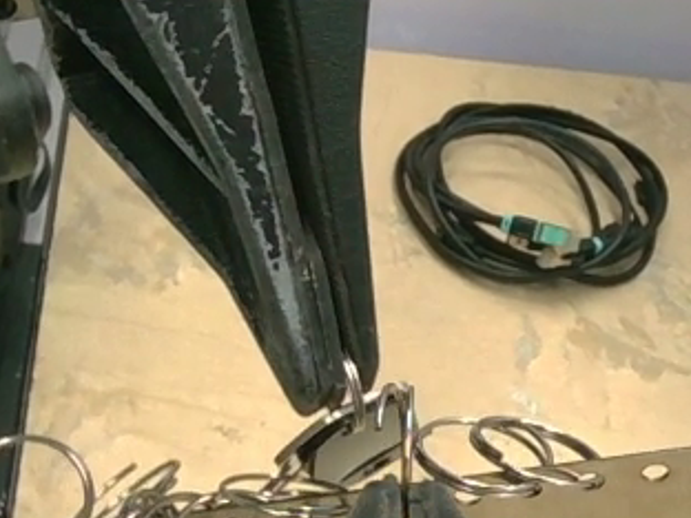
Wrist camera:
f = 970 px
Measured from the camera, the surface at (619, 293) sits behind the surface at (191, 25) by 17.7 inches.
The surface at (605, 268) sits 23.2 inches from the camera.
Comparing the surface at (382, 246) with the surface at (125, 408), the nearer to the camera is the surface at (125, 408).
The z-distance from the camera to the surface at (127, 105) is 6.8 inches.
The depth of the surface at (676, 437) is 19.9 inches.
